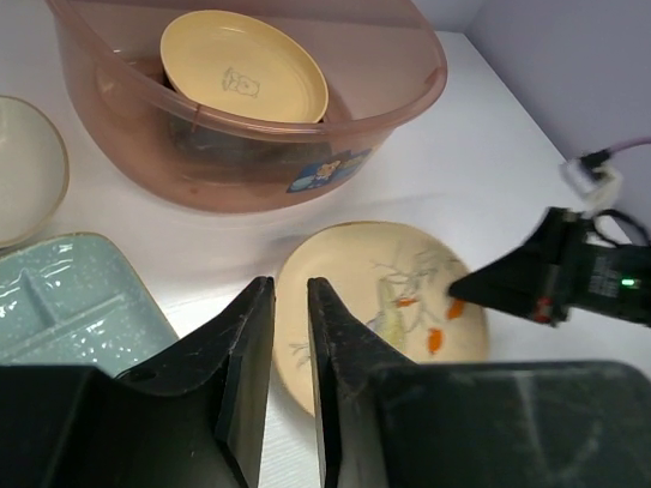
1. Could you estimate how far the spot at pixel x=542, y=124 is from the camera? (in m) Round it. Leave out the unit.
0.88
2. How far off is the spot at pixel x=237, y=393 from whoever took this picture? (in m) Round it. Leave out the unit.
0.08
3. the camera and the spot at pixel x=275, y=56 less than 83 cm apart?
Yes
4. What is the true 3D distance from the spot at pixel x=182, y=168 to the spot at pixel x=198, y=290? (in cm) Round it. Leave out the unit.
11
